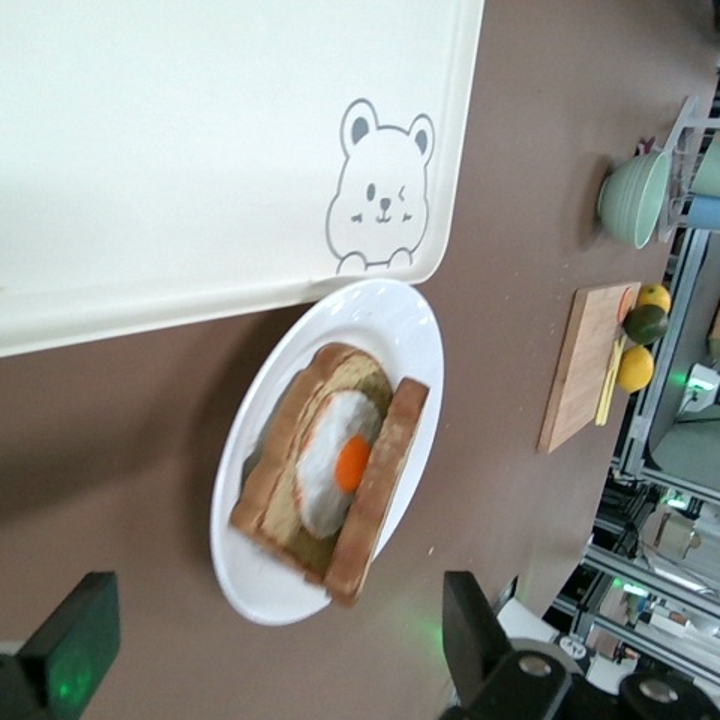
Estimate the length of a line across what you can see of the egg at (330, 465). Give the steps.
Physical span ~ 8.9 cm
Endpoints: (305, 527), (361, 392)
Span in pixels = sqrt((361 - 305)**2 + (527 - 392)**2) = 146 px
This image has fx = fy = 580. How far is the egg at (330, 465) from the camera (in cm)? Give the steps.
Distance from the camera = focal length * physical span / span in pixels = 580 * 8.9 / 146 = 35.4 cm
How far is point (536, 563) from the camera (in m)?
1.032
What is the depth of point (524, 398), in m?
0.715
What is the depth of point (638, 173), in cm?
69.1
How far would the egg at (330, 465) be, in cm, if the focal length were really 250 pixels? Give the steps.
Distance from the camera = focal length * physical span / span in pixels = 250 * 8.9 / 146 = 15.2 cm
